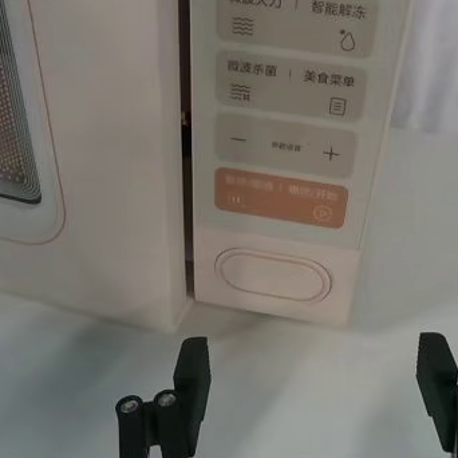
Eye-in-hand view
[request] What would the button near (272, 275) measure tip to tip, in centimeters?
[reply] 5.7 cm
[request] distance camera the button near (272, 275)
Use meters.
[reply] 0.261 m
